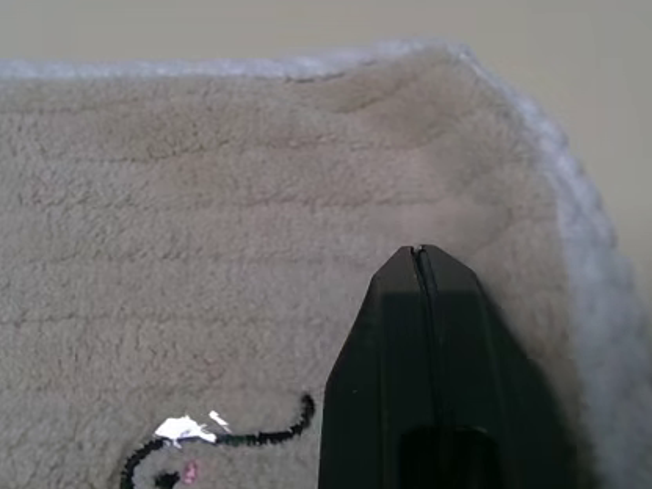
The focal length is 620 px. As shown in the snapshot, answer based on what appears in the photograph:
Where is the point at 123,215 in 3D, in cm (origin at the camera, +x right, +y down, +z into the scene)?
(-4.6, -0.7, 14.3)

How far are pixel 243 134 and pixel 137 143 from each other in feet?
0.084

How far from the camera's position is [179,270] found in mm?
137

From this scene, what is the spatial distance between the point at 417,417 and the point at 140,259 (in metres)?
0.079

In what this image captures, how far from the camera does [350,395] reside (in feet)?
0.296

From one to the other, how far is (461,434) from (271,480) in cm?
4.7

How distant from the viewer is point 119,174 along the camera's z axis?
14.7cm

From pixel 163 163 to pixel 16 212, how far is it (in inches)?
1.39

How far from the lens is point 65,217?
144 millimetres

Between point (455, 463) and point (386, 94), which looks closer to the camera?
point (455, 463)

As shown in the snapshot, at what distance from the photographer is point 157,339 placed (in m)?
0.131

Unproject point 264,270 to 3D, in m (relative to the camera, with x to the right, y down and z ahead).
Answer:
(-0.013, 0.006, 0.136)

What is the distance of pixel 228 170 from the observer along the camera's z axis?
0.479 feet

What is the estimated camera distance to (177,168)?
0.147 m

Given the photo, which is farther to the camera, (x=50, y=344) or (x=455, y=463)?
(x=50, y=344)

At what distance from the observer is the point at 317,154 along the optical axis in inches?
5.77
